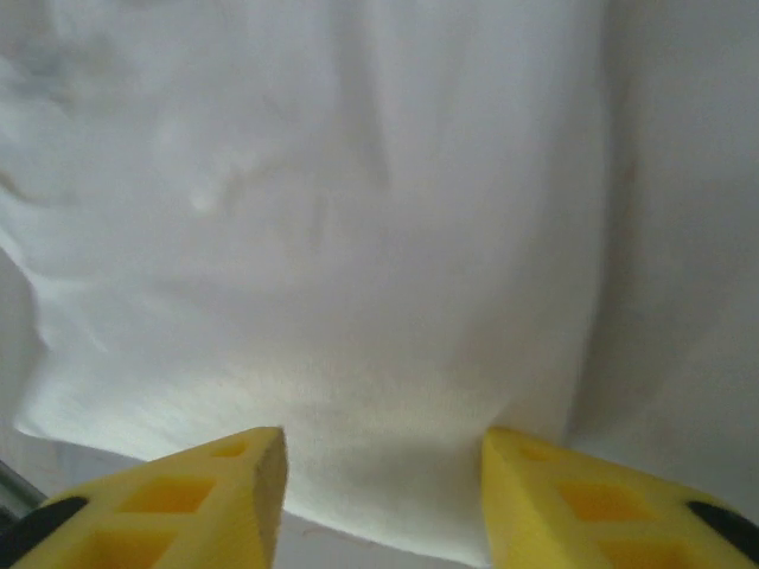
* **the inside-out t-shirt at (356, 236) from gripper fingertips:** 4 centimeters
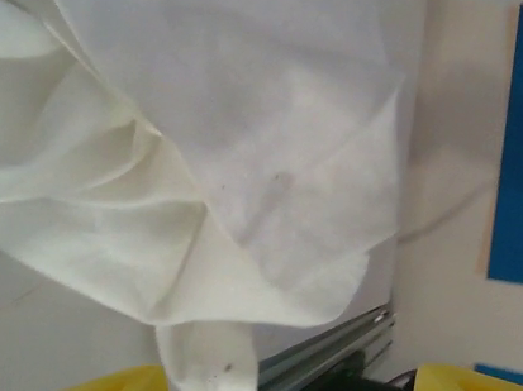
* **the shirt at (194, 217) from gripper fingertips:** 10 centimeters
